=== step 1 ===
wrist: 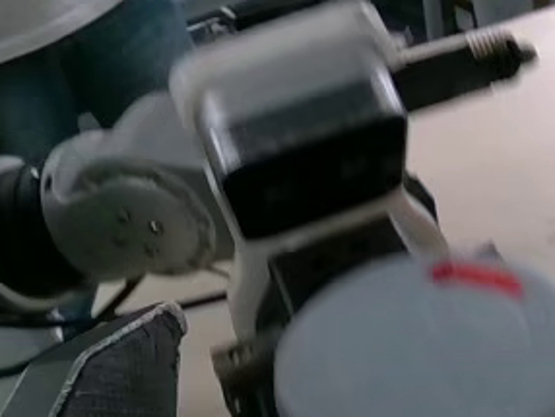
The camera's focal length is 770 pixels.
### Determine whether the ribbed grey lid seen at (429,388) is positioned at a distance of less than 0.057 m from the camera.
No.

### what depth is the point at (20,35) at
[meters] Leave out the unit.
1.056

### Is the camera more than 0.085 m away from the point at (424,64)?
Yes.

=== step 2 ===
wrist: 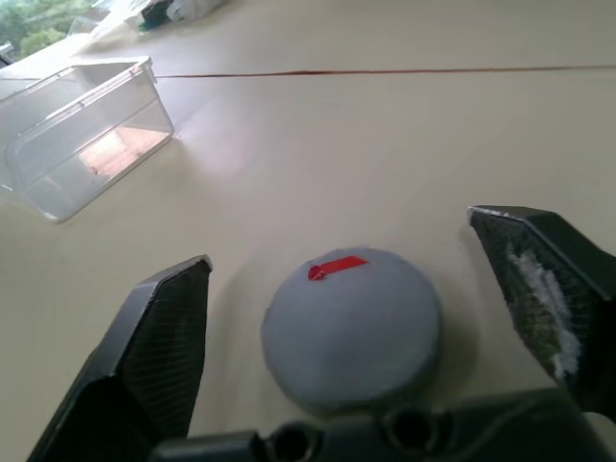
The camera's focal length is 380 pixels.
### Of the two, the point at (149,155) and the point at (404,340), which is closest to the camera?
point at (404,340)

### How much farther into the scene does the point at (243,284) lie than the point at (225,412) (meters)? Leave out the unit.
0.030

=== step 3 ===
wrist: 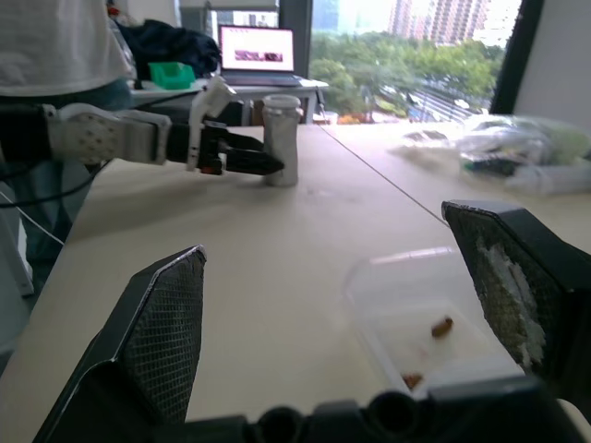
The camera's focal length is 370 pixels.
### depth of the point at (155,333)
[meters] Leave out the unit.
0.070

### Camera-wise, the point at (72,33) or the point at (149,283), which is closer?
point at (149,283)

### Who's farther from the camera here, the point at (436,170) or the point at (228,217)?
point at (436,170)

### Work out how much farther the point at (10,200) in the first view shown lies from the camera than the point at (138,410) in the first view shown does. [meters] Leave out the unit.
0.211

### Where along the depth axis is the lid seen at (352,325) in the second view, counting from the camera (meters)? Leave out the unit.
0.085

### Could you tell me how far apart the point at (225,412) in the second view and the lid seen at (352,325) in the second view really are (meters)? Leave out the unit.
0.039

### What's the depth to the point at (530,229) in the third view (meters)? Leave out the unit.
0.071

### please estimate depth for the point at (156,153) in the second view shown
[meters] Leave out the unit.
0.230

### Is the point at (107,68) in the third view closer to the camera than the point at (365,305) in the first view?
No.

